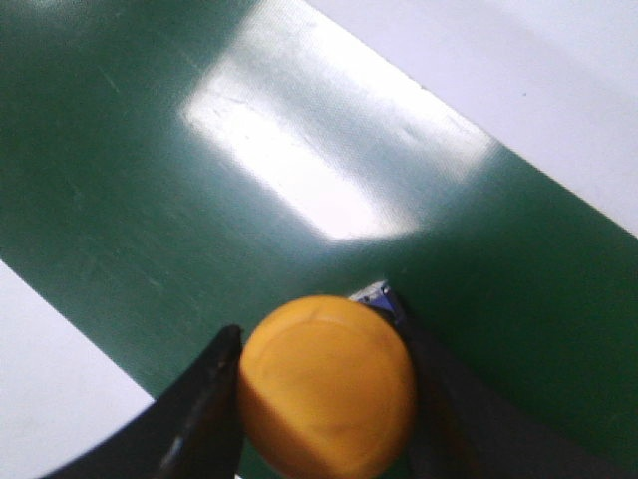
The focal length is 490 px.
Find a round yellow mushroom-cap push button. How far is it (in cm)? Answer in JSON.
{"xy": [326, 394], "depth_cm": 8.9}
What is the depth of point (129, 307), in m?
0.184
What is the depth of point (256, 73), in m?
0.184
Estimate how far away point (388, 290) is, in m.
0.169
